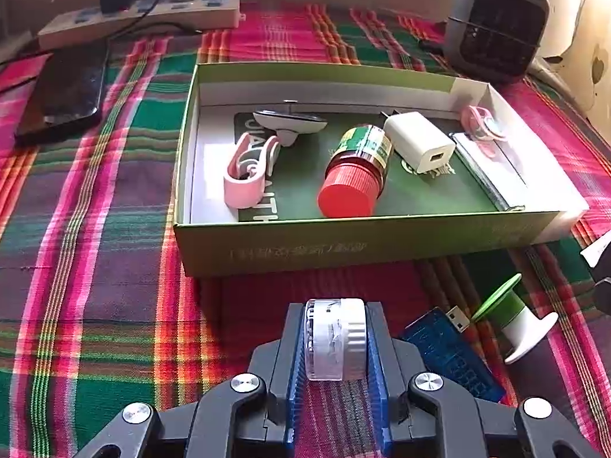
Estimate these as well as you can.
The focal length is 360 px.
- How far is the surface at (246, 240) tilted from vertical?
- 3°.
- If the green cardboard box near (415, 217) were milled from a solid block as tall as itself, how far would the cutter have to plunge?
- 36 millimetres.
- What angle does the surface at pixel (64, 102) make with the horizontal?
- 1°.
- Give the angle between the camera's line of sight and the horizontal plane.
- 51°.
